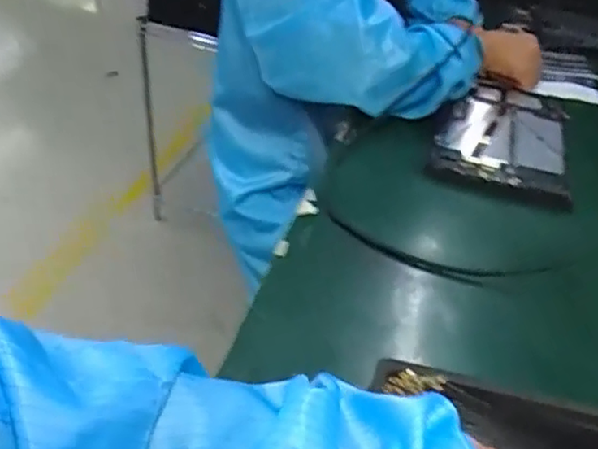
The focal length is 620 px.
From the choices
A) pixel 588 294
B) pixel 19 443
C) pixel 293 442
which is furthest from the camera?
pixel 588 294

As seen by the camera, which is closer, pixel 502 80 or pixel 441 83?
pixel 441 83

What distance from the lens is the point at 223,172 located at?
95.9 cm

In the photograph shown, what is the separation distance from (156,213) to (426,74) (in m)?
1.155

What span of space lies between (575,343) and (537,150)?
0.262m

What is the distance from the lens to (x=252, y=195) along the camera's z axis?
925mm

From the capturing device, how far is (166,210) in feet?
5.610

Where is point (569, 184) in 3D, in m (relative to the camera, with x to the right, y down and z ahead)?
(0.296, -0.044, 0.682)

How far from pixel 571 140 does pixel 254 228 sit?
45.8 centimetres

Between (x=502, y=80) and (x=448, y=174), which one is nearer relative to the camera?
(x=448, y=174)

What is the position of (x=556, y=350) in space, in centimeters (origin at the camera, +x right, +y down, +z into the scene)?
(23.1, 11.3, 55.9)

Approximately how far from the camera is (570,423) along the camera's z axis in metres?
0.443

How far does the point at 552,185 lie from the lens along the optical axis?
67.0 cm

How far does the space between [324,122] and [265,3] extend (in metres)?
0.162

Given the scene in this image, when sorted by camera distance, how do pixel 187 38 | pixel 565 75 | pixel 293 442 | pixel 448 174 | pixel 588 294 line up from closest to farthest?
pixel 293 442
pixel 588 294
pixel 448 174
pixel 565 75
pixel 187 38

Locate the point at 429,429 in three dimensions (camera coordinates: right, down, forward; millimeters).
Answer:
(66, 103, 315)

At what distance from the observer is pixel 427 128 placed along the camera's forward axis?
0.745 m

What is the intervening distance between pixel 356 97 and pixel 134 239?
122.3 cm

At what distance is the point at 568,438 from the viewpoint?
1.417ft

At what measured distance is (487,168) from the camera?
67.8 centimetres

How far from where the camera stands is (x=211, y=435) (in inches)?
10.95

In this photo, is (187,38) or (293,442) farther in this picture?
(187,38)

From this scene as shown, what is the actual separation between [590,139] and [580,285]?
0.951ft
